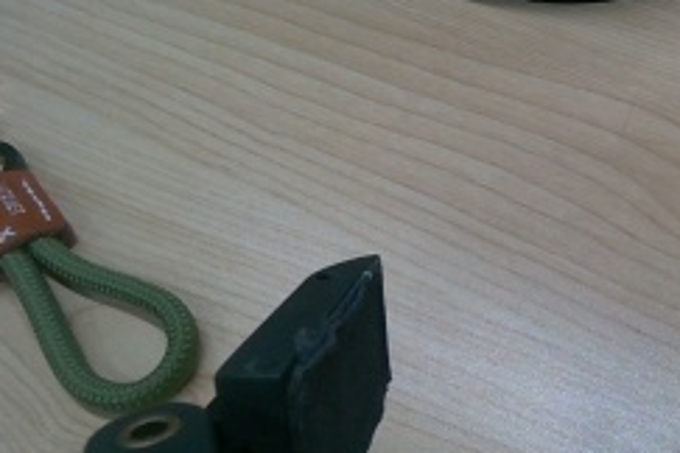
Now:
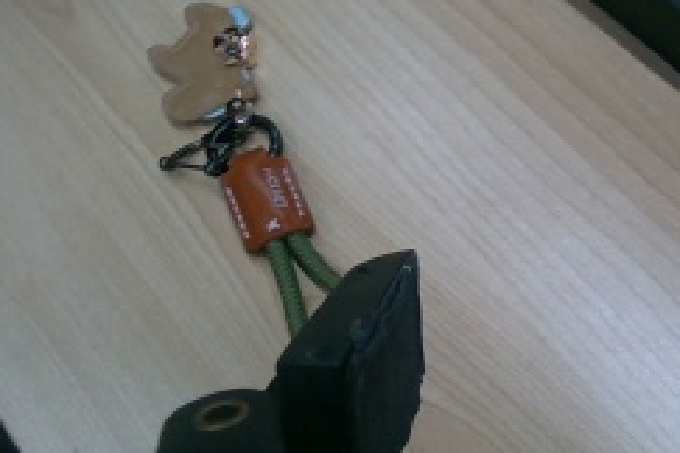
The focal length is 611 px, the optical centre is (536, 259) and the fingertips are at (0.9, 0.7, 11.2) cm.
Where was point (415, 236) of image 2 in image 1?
[208, 209]
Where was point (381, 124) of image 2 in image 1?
[147, 115]
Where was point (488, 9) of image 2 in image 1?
out of view
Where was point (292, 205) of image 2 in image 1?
[34, 211]
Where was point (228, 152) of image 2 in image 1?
out of view
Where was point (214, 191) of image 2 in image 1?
out of view
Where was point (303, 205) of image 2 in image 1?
[51, 211]
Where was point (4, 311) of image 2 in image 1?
out of view
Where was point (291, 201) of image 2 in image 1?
[33, 208]
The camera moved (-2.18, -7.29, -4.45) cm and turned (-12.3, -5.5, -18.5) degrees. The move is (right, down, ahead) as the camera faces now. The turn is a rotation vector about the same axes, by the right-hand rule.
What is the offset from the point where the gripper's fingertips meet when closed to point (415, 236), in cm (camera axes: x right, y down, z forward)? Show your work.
Match in image 1: (208, 209)
Lens distortion: small
Without the rotation = (208, 209) rotated by (12.3, 5.5, 18.5) degrees = (317, -16)
Parallax in y = -16 - 236 = -252 px
Pixels from centre = -16 - 259 = -275 px
Depth = (focal length × move down - pixels from centre × move ahead) / parallax = (611 × (-7.29) - (-275) × (-4.45)) / (-252) = (-4454.19 - 1223.75) / (-252) = -5677.94 / (-252) = 22.5 cm
Right of the camera = (x - centre x) × depth / focal length = (415 - 536) × 22.5 / 611 = -4.5 cm
Down from the camera = (y - centre y) × depth / focal length = (236 - 259) × 22.5 / 611 = -0.8 cm
From the fingertips = (right, down, depth) - fingertips = (-4.5, -0.8, 22.5) - (0.9, 0.7, 11.2) = (-5.4, -1.5, 11.3) cm
Would the fingertips close on that exact spot? no
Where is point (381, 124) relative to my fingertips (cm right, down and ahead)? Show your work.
Match in image 1: (147, 115)
Lens distortion: small
Without the rotation = (147, 115) rotated by (12.3, 5.5, 18.5) degrees = (280, -136)
Parallax in y = -136 - 124 = -260 px
Pixels from centre = -136 - 259 = -395 px
Depth = (focal length × move down - pixels from centre × move ahead) / parallax = (611 × (-7.29) - (-395) × (-4.45)) / (-260) = (-4454.19 - 1757.75) / (-260) = -6211.94 / (-260) = 23.9 cm
Right of the camera = (x - centre x) × depth / focal length = (381 - 536) × 23.9 / 611 = -6.1 cm
Down from the camera = (y - centre y) × depth / focal length = (124 - 259) × 23.9 / 611 = -5.3 cm
From the fingertips = (right, down, depth) - fingertips = (-6.1, -5.3, 23.9) - (0.9, 0.7, 11.2) = (-7.0, -6.0, 12.7) cm
Would the fingertips close on that exact spot? no
